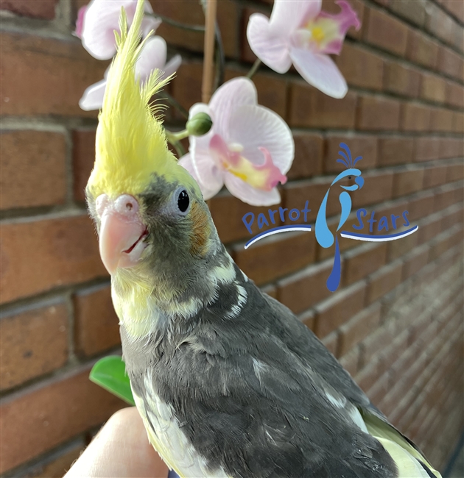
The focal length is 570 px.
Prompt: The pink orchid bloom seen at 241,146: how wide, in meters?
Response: 0.080

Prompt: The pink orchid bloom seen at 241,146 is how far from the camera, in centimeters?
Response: 36.2

